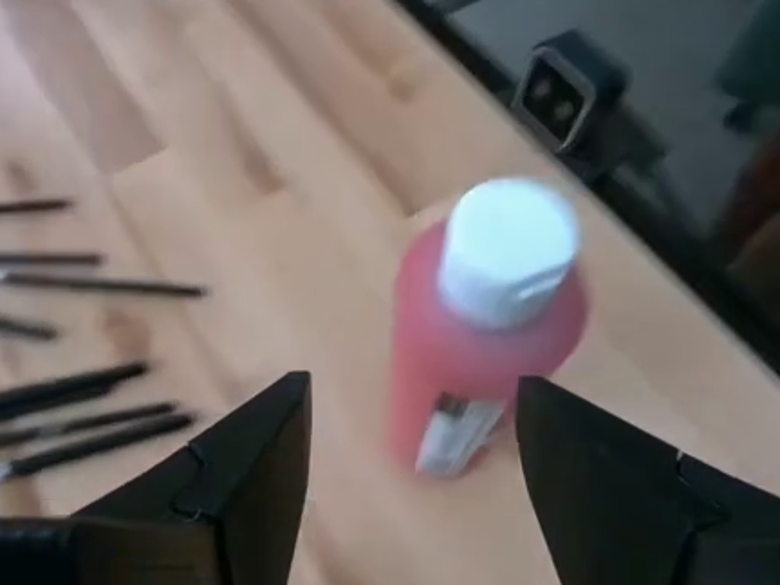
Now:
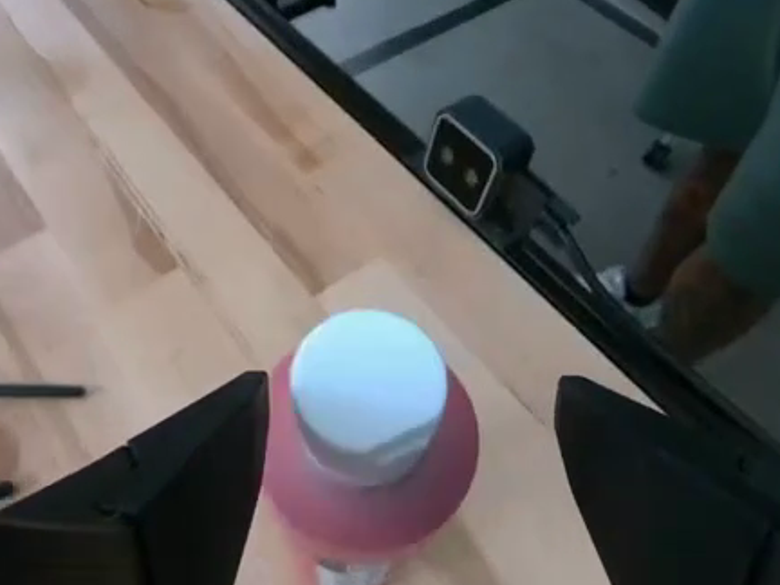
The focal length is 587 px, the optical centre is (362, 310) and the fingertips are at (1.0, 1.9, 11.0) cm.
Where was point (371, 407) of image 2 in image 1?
[512, 252]
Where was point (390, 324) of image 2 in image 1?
[528, 195]
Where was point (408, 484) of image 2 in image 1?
[529, 333]
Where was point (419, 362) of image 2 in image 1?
[552, 223]
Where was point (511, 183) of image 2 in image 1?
[604, 115]
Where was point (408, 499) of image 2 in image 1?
[526, 345]
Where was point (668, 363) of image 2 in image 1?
[748, 299]
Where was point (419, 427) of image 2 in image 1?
[551, 270]
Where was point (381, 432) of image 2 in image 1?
[520, 271]
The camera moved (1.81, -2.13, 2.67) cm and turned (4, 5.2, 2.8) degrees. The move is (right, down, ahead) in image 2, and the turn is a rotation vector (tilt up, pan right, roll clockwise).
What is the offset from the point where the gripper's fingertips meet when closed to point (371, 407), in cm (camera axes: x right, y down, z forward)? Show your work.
Match in image 1: (512, 252)
Lens distortion: small
Without the rotation = (512, 252) rotated by (-4, -5.2, -2.8) degrees = (454, 288)
Disparity in y = 288 - 407 = -119 px
Pixels from centre = 288 - 310 = -22 px
Depth = (focal length * move down - pixels from centre * move ahead) / disparity = (587 * (-2.13) - (-22) * 2.67) / (-119) = (-1250.31 - (-58.74)) / (-119) = -1191.57 / (-119) = 10.0 cm
Right of the camera = (x - centre x) * depth / focal length = (371 - 362) * 10.0 / 587 = 0.2 cm
Down from the camera = (y - centre y) * depth / focal length = (407 - 310) * 10.0 / 587 = 1.7 cm
From the fingertips = (right, down, depth) - fingertips = (0.2, 1.7, 10.0) - (1.0, 1.9, 11.0) = (-0.8, -0.2, -1.0) cm
Would closing now pinch that exact spot? yes
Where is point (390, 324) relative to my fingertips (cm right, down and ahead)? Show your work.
Match in image 1: (528, 195)
Lens distortion: small
Without the rotation = (528, 195) rotated by (-4, -5.2, -2.8) degrees = (466, 233)
Disparity in y = 233 - 324 = -91 px
Pixels from centre = 233 - 310 = -77 px
Depth = (focal length * move down - pixels from centre * move ahead) / disparity = (587 * (-2.13) - (-77) * 2.67) / (-91) = (-1250.31 - (-205.59)) / (-91) = -1044.72 / (-91) = 11.5 cm
Right of the camera = (x - centre x) * depth / focal length = (390 - 362) * 11.5 / 587 = 0.5 cm
Down from the camera = (y - centre y) * depth / focal length = (324 - 310) * 11.5 / 587 = 0.3 cm
From the fingertips = (right, down, depth) - fingertips = (0.5, 0.3, 11.5) - (1.0, 1.9, 11.0) = (-0.5, -1.6, 0.5) cm
Would closing now pinch that exact spot? maybe
